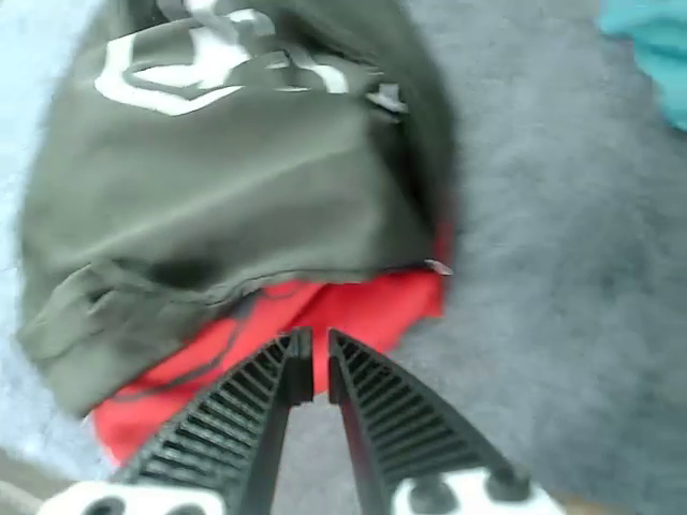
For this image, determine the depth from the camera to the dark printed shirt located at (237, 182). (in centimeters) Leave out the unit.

19.4

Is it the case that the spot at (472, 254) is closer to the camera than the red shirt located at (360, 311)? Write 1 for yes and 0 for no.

0

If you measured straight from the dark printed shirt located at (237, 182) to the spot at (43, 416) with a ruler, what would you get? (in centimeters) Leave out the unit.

23.6

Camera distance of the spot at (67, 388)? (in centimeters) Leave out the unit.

20.0

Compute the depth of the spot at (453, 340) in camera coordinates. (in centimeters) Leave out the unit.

24.8

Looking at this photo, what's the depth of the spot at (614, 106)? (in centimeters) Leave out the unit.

23.8

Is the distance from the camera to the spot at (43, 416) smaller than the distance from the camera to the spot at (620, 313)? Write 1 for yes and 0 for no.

0

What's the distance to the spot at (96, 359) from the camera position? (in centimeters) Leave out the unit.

19.4

